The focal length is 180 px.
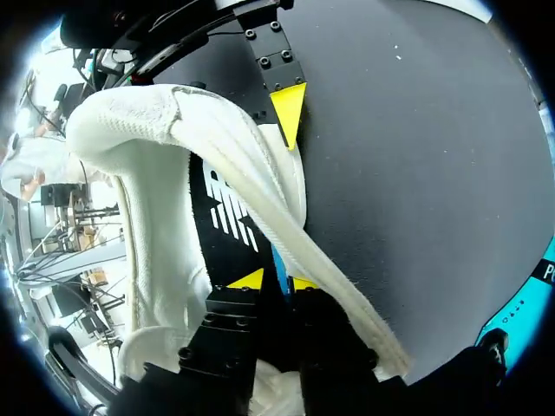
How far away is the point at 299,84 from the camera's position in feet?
0.263

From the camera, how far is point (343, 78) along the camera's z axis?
0.352 feet

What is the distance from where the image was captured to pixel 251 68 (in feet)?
0.423

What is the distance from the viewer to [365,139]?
0.108 m

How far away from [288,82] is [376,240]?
110 mm

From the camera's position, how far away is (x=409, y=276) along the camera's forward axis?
10.2cm

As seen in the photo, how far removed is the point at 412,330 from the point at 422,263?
6.9 centimetres

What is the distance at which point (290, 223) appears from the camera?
0.228 ft

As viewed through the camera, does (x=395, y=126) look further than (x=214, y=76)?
No

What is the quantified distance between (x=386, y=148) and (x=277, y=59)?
3.43 inches

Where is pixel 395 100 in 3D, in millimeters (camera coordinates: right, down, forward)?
(85, -75, 97)

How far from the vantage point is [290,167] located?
102 millimetres

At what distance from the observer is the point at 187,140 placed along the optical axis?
0.191 ft

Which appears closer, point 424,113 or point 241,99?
point 424,113

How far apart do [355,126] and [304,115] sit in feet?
0.120

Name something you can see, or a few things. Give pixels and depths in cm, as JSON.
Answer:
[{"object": "thin insole", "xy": [231, 213], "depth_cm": 10.3}]

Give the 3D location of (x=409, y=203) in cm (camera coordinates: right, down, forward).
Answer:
(8.8, -0.1, 10.1)
